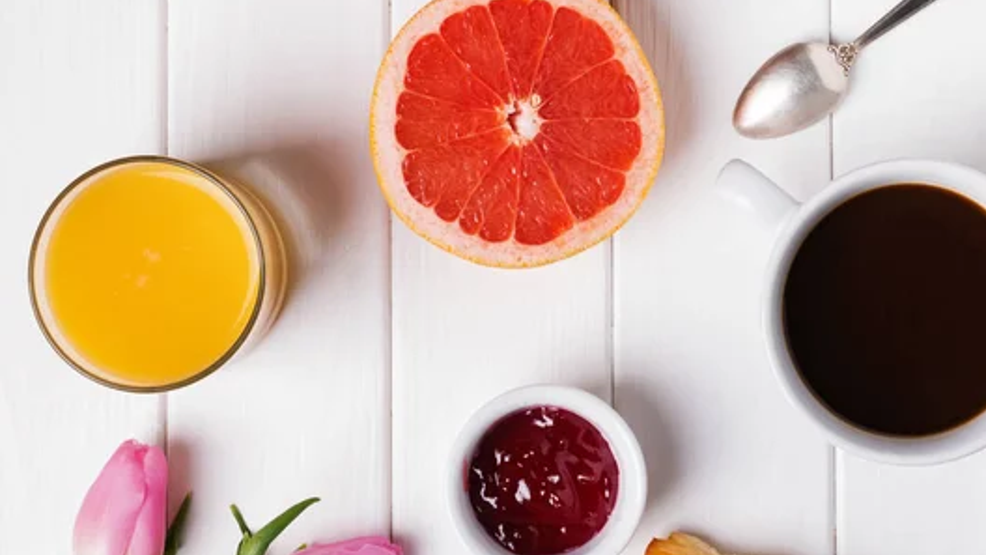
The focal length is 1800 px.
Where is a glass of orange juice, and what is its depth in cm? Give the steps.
Location: (154, 273)
Endpoints: (32, 288), (282, 255)
Apparent size = sqrt((282 - 32)^2 + (288 - 255)^2) = 252 px
Actual size: about 8.2 cm
Distance = focal length * actual size / apparent size = 1800 * 8.2 / 252 = 58.6 cm
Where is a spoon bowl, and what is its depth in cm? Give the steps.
Location: (790, 92)
Endpoints: (736, 129), (839, 60)
Apparent size = sqrt((839 - 736)^2 + (129 - 60)^2) = 124 px
Actual size: about 4.1 cm
Distance = focal length * actual size / apparent size = 1800 * 4.1 / 124 = 59.5 cm
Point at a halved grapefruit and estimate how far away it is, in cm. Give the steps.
Location: (516, 120)
Endpoints: (385, 195), (639, 49)
Apparent size = sqrt((639 - 385)^2 + (195 - 49)^2) = 293 px
Actual size: about 9.5 cm
Distance = focal length * actual size / apparent size = 1800 * 9.5 / 293 = 58.4 cm
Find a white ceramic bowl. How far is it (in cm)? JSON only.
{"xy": [594, 546], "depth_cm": 58.8}
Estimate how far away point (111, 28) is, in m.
0.62
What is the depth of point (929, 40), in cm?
61.1
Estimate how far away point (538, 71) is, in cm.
58.1
